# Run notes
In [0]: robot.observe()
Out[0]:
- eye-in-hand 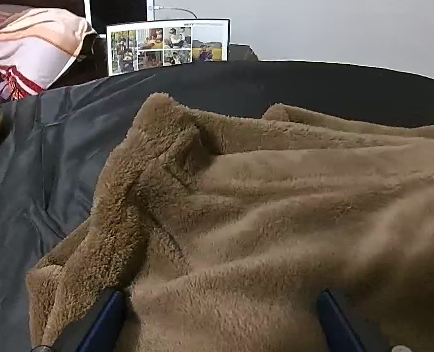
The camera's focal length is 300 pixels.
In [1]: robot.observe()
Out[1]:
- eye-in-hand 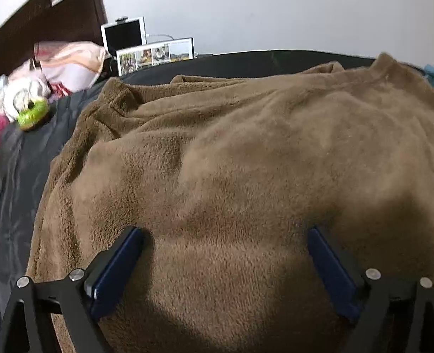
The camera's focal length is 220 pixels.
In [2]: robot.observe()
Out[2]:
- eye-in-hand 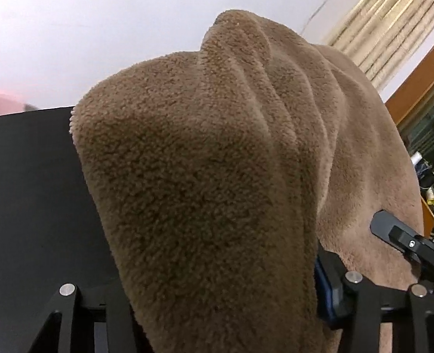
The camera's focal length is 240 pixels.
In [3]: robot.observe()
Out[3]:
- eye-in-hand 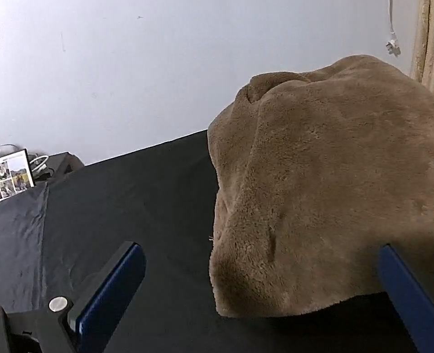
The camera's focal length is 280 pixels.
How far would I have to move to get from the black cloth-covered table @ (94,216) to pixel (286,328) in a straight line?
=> Estimated: 29.2 cm.
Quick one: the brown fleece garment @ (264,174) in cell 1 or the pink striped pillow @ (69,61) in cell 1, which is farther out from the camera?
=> the pink striped pillow
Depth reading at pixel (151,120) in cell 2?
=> Roughly 6.3 cm from the viewpoint.
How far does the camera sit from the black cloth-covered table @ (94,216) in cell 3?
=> I'd estimate 36.7 cm.
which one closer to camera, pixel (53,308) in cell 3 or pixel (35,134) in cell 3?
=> Pixel (53,308) in cell 3 is the nearer one.
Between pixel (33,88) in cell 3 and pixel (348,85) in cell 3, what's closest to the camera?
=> The nearer one is pixel (348,85) in cell 3.
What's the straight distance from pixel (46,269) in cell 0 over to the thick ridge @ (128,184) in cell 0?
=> They're about 5.0 cm apart.
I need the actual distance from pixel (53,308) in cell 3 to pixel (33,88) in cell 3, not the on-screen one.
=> It comes to 104.9 cm.
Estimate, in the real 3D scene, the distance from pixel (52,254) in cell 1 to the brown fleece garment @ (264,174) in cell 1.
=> I get 13.4 cm.
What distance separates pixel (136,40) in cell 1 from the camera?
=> The camera is 66.2 cm from pixel (136,40) in cell 1.
